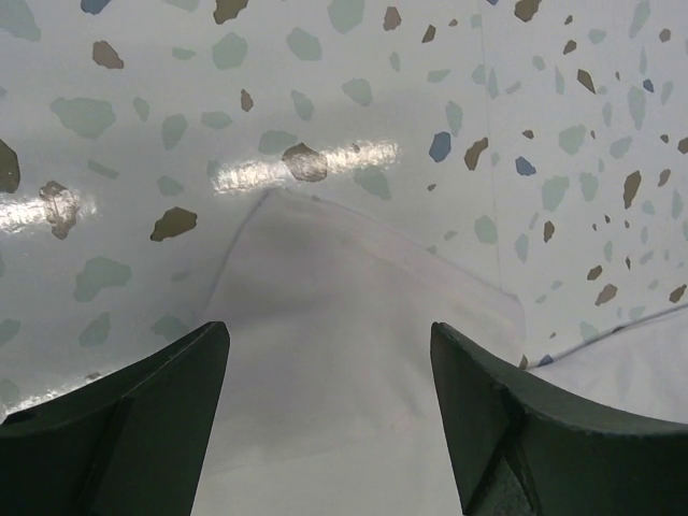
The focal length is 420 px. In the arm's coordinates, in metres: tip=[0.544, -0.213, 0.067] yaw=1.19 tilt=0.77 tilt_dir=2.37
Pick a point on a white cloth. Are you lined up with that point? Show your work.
White cloth: at (328, 427)
Going straight down, the gripper lands at: (293, 299)
Offset right in the image ≈ 0.017 m
Offset up in the image ≈ -0.069 m
Image right, in the arm's axes = (cos(yaw), sin(yaw)) = (cos(1.19), sin(1.19)) = (0.372, 0.928)
Image up, in the arm's axes = (-sin(yaw), cos(yaw)) = (-0.928, 0.372)
Move = offset right * image right + offset up * image up = 0.017 * (0.372, 0.928) + (-0.069) * (-0.928, 0.372) = (0.070, -0.010) m
Goal = tip + move = (0.544, -0.213) + (0.070, -0.010) = (0.614, -0.223) m
Distance to move = sqrt(0.070^2 + (-0.010)^2) = 0.071 m
Lined up (within 0.02 m)? 0.071 >= 0.02, so no
